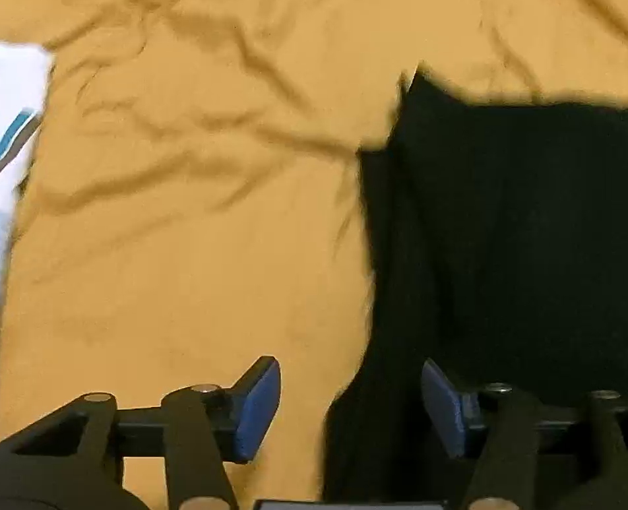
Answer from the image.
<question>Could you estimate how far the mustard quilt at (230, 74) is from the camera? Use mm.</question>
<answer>It's roughly 370 mm from the lens.</answer>
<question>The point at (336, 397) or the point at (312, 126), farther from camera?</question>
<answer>I'd go with the point at (312, 126).</answer>
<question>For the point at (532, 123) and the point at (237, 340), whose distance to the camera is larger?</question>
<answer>I'd go with the point at (532, 123).</answer>
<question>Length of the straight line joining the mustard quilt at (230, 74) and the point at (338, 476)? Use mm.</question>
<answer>About 306 mm.</answer>
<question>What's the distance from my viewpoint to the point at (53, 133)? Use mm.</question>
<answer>The camera is 318 mm from the point at (53, 133).</answer>
